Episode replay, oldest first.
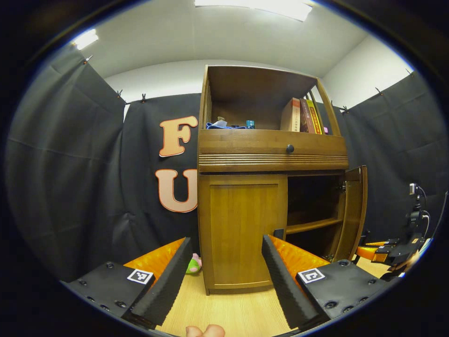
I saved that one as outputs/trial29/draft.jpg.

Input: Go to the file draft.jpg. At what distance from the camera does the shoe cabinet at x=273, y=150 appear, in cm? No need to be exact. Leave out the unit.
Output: 45
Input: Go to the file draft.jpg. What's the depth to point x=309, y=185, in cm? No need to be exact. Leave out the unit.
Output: 74
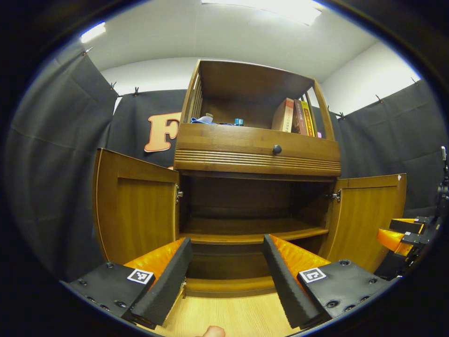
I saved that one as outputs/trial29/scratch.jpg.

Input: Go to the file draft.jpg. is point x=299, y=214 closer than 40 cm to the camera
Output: No.
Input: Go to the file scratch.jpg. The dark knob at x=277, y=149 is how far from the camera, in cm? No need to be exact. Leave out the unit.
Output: 41
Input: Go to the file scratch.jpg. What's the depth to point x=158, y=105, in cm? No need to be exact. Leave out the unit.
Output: 102
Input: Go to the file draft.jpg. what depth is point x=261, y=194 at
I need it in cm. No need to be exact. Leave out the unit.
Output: 44
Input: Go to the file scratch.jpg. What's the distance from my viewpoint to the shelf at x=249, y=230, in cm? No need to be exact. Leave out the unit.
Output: 53
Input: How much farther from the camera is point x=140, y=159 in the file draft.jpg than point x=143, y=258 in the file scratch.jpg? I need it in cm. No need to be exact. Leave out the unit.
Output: 88
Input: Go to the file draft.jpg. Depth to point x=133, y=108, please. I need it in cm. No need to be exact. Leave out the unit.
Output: 104
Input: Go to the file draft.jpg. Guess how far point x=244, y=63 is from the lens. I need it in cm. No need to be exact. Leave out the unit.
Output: 202
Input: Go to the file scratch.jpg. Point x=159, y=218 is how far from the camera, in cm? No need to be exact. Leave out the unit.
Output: 30
